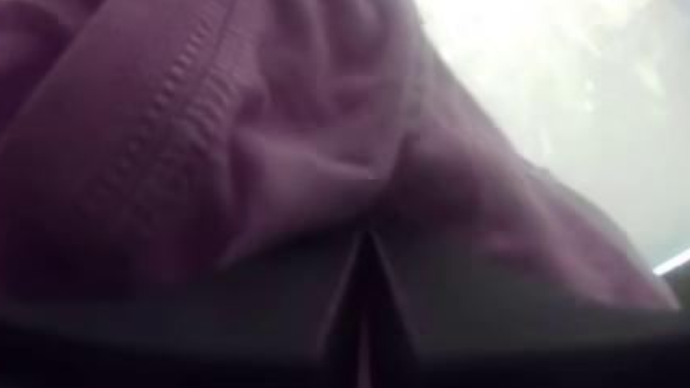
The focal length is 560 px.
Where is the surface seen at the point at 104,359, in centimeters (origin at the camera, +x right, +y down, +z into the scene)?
(-1.9, 1.4, 4.0)

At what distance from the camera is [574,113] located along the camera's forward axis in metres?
0.492

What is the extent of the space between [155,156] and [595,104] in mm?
484

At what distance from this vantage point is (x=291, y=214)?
0.283 feet

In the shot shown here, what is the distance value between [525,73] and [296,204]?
439 millimetres

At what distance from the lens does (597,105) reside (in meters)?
0.482

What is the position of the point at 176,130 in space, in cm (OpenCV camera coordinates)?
(-2.6, -0.9, 8.3)

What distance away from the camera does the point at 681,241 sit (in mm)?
577

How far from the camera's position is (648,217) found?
0.562 meters

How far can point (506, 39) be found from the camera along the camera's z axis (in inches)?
18.05

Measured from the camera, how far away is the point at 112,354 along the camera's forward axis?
0.129 feet

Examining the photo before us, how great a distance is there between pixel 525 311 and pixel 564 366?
1.6 centimetres

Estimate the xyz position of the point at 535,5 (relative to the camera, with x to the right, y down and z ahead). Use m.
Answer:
(0.162, -0.156, 0.432)

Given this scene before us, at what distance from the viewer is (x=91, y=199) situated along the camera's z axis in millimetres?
79

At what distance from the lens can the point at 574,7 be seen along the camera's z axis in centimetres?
42.3
